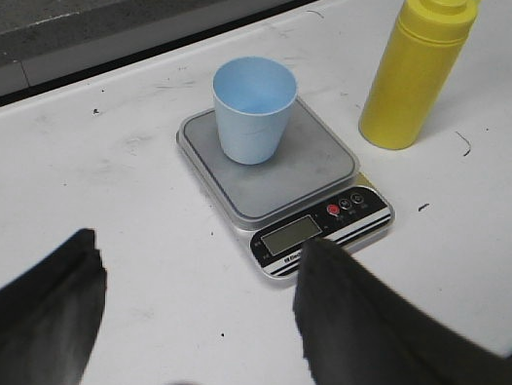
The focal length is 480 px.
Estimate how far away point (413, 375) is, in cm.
7.1
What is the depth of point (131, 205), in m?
0.478
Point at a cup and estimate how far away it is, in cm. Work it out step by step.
Location: (254, 89)
Edges: (255, 57), (255, 164)
Size in pixels = 164 - 57 = 107 px
Real size ≈ 10.0 cm
Distance = focal length * real size / size in pixels = 480 * 10.0 / 107 = 44.9 cm
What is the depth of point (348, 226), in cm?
43.9
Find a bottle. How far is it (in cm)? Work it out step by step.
Location: (438, 13)
Edges: (395, 24), (457, 54)
Size in pixels = sqrt((457 - 395)^2 + (54 - 24)^2) = 69 px
Real size ≈ 6.1 cm
Distance = focal length * real size / size in pixels = 480 * 6.1 / 69 = 42.4 cm
